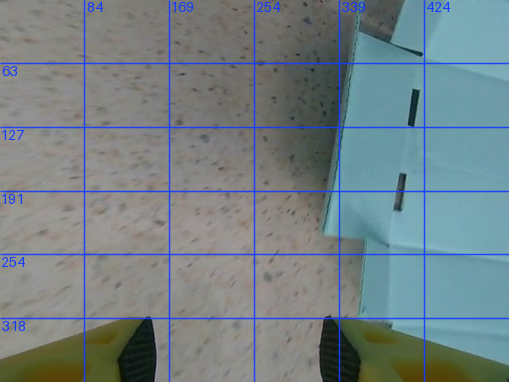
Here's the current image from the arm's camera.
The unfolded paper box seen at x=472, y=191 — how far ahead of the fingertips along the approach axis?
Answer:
13.0 cm
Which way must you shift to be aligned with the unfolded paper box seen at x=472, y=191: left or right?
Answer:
Right
